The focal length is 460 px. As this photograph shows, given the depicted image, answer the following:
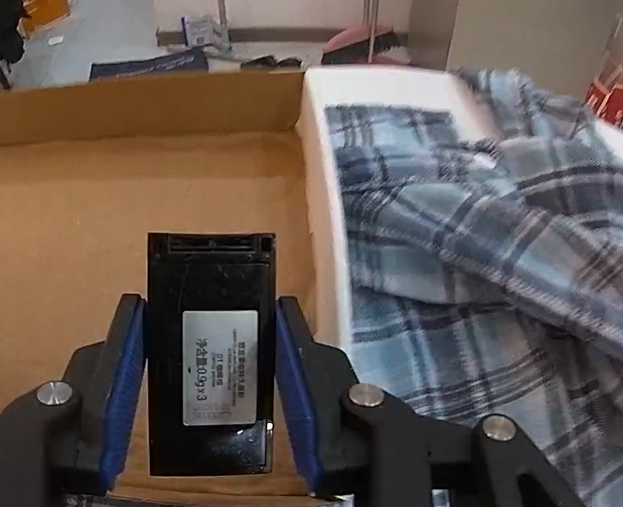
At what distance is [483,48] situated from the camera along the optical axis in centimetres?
110.6

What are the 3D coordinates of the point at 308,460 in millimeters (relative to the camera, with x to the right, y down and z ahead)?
(1, 37, 77)

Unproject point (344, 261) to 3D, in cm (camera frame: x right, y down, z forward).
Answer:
(1.2, 0.3, 16.1)

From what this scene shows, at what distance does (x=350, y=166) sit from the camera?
0.741 ft

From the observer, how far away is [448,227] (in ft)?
0.639

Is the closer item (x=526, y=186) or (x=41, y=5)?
(x=526, y=186)

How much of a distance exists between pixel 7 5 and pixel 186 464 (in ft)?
4.768

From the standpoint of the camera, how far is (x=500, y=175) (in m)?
0.217

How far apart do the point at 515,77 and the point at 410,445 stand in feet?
0.914

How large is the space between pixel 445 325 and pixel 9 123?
0.252 metres

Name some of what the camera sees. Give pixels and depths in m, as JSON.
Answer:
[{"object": "black case", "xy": [211, 348], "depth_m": 0.112}, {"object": "box", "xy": [102, 140], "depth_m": 0.229}]

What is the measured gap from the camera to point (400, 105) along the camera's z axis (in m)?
0.276

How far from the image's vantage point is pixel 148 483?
14.3 centimetres

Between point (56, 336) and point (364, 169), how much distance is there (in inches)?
6.41

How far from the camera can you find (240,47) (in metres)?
1.539

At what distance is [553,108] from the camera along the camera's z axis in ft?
0.837

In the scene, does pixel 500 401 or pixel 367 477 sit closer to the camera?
pixel 367 477

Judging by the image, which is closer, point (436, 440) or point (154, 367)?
point (436, 440)
